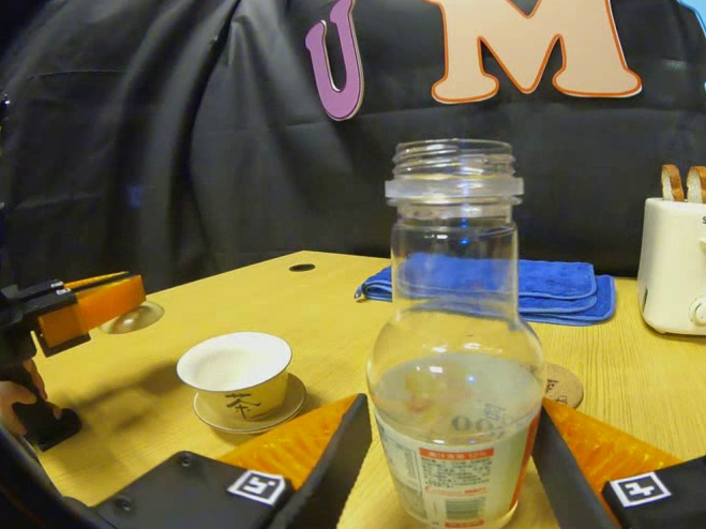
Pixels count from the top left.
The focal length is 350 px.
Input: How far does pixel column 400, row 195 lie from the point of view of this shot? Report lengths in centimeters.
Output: About 9.3 cm.
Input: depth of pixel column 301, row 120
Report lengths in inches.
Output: About 31.2 in.
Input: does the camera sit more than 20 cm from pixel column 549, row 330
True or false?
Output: True.
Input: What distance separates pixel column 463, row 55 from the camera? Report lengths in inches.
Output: About 20.0 in.
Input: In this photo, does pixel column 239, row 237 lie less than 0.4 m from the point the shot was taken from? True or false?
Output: False.
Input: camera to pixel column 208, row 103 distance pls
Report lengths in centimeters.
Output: About 82.1 cm.
